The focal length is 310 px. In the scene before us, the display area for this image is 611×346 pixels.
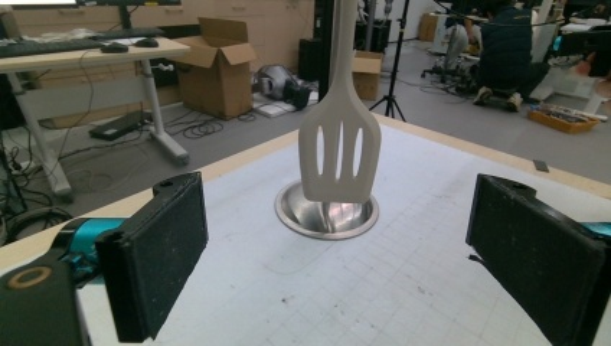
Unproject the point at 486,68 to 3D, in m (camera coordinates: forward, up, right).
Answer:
(2.895, 0.973, 1.682)

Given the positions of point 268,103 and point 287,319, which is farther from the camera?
point 268,103

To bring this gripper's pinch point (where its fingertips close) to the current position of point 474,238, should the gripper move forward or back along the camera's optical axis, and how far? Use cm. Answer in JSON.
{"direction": "back", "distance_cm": 1.7}

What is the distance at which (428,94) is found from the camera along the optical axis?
3191mm

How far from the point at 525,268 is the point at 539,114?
10.442 feet

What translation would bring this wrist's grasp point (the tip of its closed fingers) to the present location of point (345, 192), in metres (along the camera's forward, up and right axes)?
(0.210, -0.013, 0.031)

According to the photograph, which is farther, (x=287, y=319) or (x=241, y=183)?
(x=241, y=183)

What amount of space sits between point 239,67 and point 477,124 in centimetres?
194.4

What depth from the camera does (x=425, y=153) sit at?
2.010 feet

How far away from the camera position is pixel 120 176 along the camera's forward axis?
5.501 feet

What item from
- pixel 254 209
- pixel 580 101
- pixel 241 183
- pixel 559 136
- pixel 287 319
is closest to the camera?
pixel 287 319

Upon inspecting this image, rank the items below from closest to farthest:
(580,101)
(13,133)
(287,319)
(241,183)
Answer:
(287,319)
(241,183)
(13,133)
(580,101)

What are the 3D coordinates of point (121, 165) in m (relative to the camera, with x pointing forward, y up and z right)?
(1.781, 0.045, -1.054)

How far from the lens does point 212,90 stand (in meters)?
2.351

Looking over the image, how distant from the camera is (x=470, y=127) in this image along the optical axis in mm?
2470

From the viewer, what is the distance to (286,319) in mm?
296

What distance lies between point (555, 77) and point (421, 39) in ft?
6.949

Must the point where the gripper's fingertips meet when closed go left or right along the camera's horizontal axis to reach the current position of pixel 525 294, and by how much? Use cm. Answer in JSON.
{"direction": "right", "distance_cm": 4.2}

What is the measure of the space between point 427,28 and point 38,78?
16.459ft

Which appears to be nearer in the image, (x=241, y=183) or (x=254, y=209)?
(x=254, y=209)

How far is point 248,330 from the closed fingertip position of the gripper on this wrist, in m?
0.229

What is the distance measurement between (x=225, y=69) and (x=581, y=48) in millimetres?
2180

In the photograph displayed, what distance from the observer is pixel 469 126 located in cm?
248.9

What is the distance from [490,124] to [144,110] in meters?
2.753

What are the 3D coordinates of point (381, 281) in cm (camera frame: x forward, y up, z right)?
(33.9, -11.8, 8.2)

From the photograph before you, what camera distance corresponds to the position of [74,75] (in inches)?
73.77

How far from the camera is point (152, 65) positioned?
1.828 metres
